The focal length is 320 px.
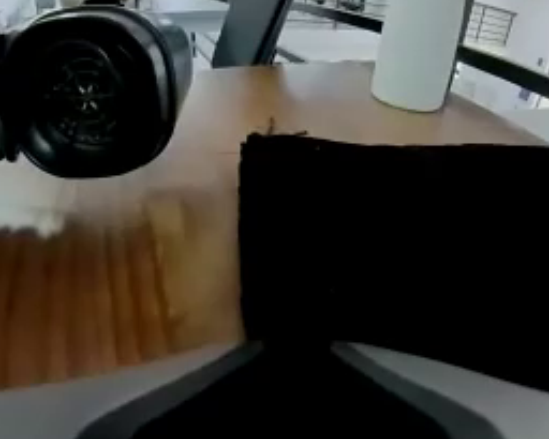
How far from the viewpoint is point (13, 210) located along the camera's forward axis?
0.21m

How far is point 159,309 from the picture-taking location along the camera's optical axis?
157 millimetres

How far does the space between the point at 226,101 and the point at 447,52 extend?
0.26 metres

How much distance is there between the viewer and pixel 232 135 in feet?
0.96

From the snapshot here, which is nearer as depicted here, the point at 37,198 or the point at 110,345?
the point at 110,345

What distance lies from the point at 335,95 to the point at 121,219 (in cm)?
29.1

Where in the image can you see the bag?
(475, 247)

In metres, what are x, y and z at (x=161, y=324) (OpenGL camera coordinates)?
(-0.054, -0.050, -0.150)

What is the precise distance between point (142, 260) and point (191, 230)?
1.37 inches

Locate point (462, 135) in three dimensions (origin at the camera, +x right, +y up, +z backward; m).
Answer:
(0.201, 0.087, -0.308)

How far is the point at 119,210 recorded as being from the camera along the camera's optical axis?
8.37 inches

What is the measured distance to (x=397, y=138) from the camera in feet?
0.97

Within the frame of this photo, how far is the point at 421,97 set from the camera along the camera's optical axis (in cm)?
33.4

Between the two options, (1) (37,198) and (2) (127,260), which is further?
(1) (37,198)

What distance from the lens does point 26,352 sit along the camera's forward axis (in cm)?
13.3

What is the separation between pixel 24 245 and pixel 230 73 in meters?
0.35

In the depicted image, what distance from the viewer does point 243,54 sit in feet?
2.54

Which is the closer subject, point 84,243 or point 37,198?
point 84,243
